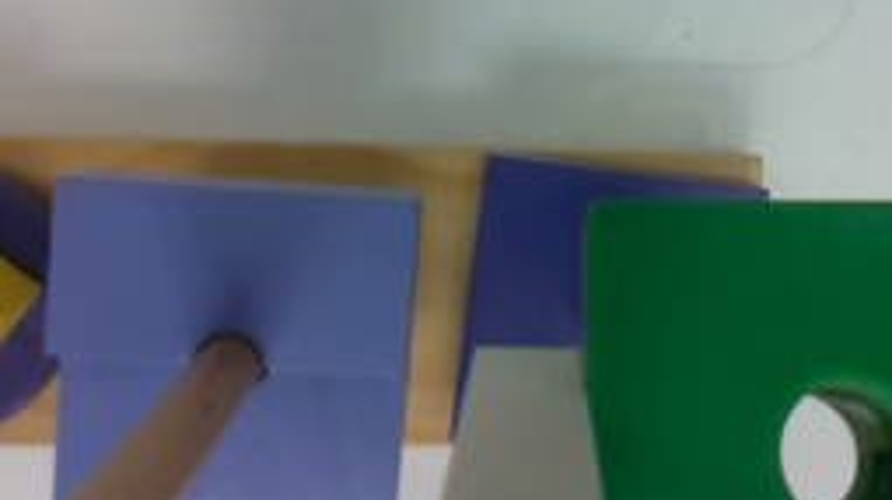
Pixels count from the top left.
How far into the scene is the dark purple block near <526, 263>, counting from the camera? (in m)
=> approx. 0.297 meters
